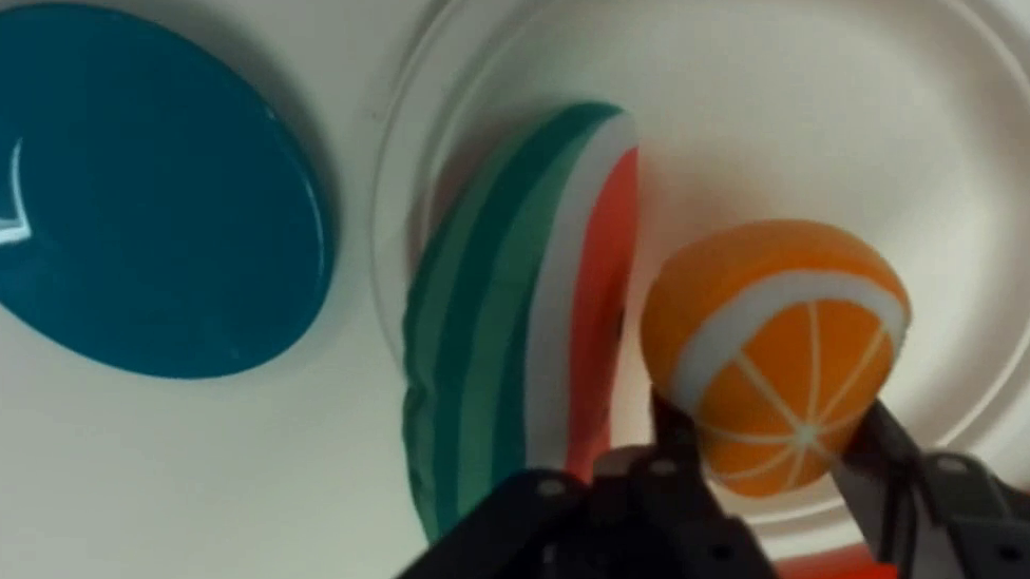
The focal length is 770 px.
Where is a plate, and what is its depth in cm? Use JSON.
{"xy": [870, 92], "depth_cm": 18.0}
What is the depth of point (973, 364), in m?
0.213
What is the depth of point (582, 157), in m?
0.160
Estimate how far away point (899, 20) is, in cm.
17.1
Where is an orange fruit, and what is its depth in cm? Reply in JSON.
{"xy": [776, 315], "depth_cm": 14.0}
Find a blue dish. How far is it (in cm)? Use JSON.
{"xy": [133, 213], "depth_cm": 19.9}
